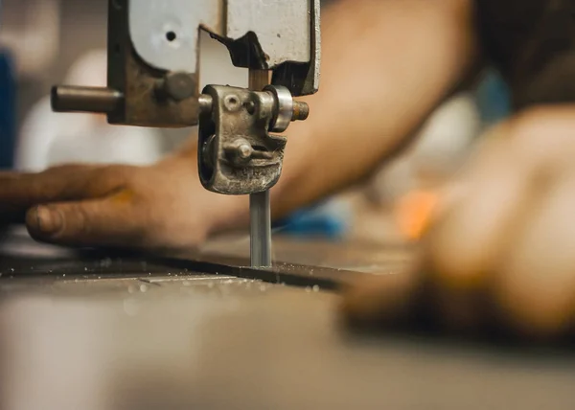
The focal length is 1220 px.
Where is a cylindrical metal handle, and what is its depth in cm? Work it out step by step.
Position in the image: (84, 99)
Endpoints: (51, 98), (121, 101)
Apparent span = √((121 - 51)² + (101 - 98)²) = 70 px
True span ≈ 4.0 cm
Depth = focal length × true span / apparent span = 1220 × 4.0 / 70 = 69.7 cm
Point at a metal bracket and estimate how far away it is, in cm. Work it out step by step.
Position in the image: (238, 141)
Endpoints: (231, 87), (244, 193)
Apparent span = √((244 - 231)² + (193 - 87)²) = 107 px
True span ≈ 6.6 cm
Depth = focal length × true span / apparent span = 1220 × 6.6 / 107 = 75.3 cm
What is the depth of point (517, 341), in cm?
58.0
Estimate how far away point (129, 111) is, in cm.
71.2
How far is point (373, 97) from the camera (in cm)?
111.0
